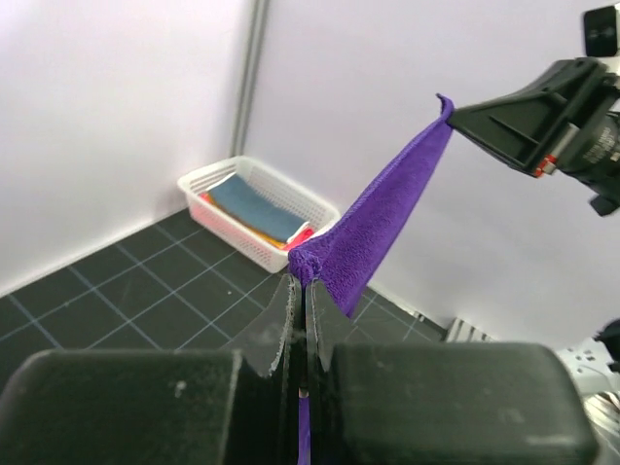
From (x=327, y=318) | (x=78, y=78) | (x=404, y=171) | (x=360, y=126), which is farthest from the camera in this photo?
(x=360, y=126)

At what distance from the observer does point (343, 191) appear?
0.980 metres

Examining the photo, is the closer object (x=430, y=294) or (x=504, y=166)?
(x=504, y=166)

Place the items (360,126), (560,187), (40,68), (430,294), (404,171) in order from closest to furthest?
(404,171)
(40,68)
(560,187)
(360,126)
(430,294)

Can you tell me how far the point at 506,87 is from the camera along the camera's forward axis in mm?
704

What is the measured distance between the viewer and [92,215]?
0.783m

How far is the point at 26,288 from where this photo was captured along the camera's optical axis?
2.321ft

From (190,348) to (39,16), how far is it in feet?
1.862

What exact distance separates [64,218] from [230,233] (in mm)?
337

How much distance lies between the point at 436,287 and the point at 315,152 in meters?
0.456

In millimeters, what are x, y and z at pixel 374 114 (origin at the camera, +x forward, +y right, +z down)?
(852, 143, -264)

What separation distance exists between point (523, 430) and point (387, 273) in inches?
39.41

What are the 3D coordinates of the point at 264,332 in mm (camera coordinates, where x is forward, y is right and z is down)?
(88, -11, 23)

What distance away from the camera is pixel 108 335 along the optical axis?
26.82 inches

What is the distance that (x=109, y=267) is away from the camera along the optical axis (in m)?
0.795

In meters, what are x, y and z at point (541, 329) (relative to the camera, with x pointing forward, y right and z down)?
(0.864, 0.531, 0.222)

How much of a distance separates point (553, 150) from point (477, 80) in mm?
467

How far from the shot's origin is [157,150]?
2.763 feet

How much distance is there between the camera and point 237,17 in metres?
0.839

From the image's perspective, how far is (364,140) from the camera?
891 mm

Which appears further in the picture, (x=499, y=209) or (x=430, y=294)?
(x=430, y=294)

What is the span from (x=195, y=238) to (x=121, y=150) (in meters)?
0.262

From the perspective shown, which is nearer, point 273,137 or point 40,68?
point 40,68
